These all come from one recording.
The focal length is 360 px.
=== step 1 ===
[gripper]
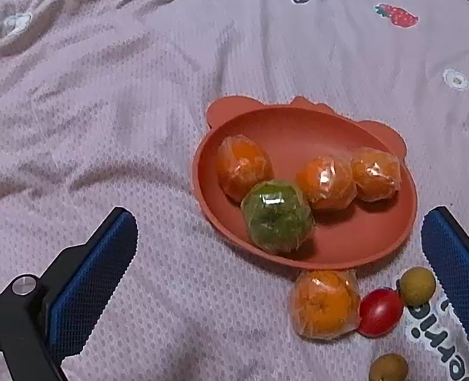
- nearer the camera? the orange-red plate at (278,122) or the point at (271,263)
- The point at (271,263).
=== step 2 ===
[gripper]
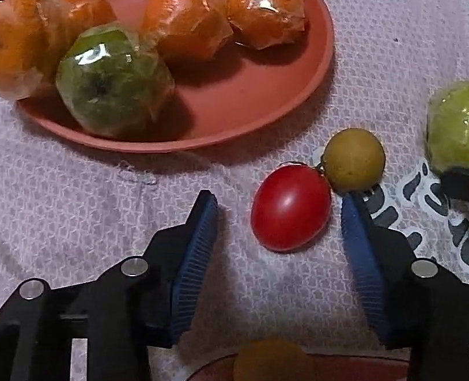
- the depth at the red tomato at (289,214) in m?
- 0.123 meters.
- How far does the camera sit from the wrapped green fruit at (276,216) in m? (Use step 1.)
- 0.191 meters.
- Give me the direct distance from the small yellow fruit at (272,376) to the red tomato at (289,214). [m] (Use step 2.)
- 0.057 meters.
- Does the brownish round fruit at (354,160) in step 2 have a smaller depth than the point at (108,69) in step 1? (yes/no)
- Yes.
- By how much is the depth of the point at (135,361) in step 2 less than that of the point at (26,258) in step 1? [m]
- 0.134 meters.
